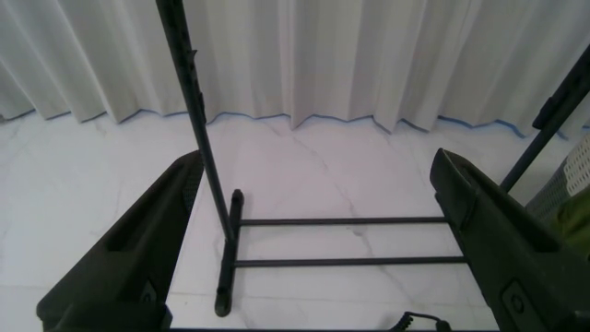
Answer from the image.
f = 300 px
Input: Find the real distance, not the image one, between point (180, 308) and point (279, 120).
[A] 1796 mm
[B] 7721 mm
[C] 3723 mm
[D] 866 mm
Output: D
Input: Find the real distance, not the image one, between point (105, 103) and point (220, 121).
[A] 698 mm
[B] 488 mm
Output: B
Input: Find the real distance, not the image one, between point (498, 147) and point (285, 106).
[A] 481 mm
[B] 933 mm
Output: B
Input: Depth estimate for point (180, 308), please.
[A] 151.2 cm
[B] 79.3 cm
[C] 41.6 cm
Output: B
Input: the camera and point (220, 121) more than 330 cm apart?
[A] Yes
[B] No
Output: B
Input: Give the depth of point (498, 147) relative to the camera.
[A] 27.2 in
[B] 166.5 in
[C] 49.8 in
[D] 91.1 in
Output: C
